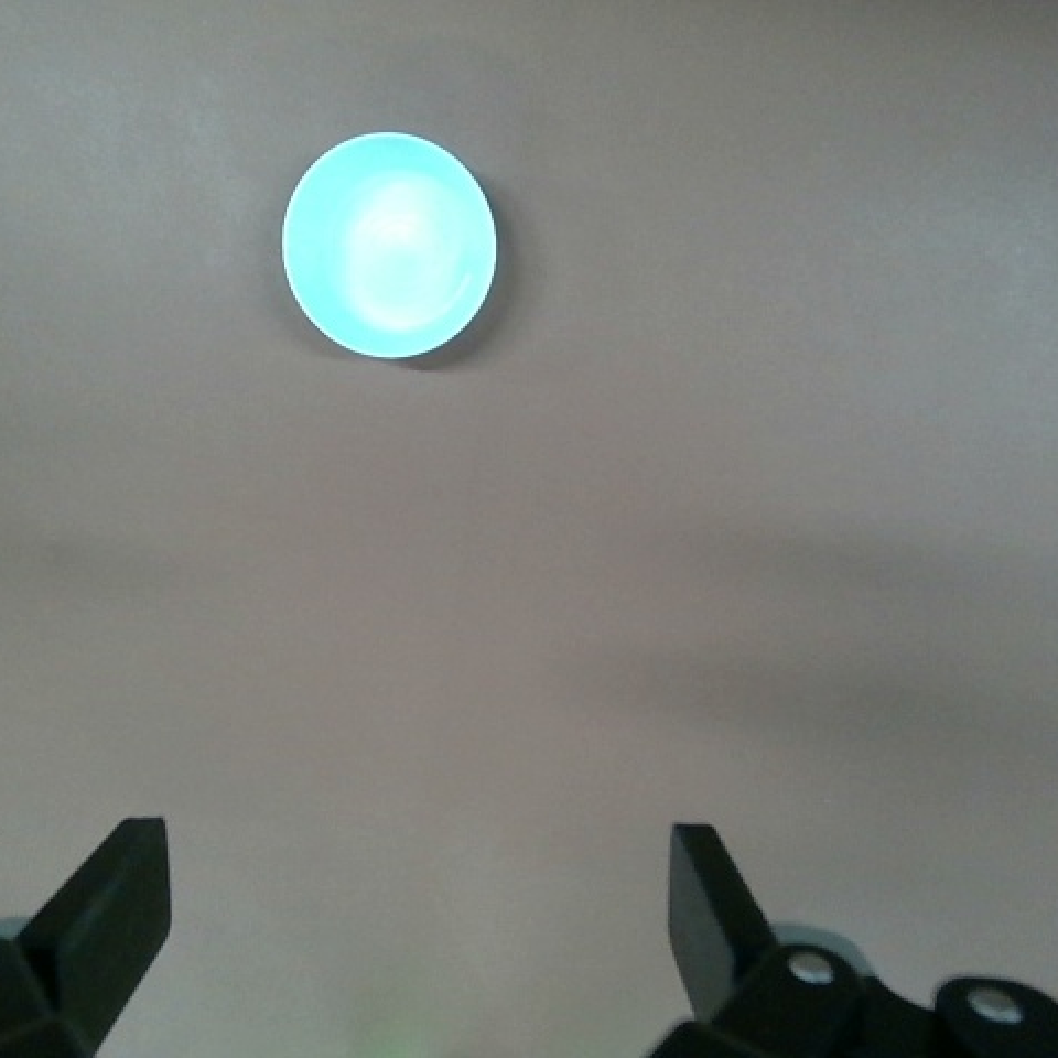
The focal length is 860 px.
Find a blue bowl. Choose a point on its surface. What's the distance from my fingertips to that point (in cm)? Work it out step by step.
Where the fingertips would meet: at (427, 842), depth ~ 16.4 cm
Blue bowl: at (386, 225), depth ~ 50.4 cm
Forward = object depth - fingertip depth = 50.4 - 16.4 = 34.0 cm
Right of the fingertips ~ -4.7 cm
Down from the fingertips ~ -24.1 cm
Total distance = sqrt(forward**2 + right**2 + down**2) = sqrt(34.0**2 + (-4.7)**2 + (-24.1)**2) = 41.9 cm
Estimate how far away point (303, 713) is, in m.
0.592
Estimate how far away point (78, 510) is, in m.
0.567
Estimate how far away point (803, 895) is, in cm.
59.9
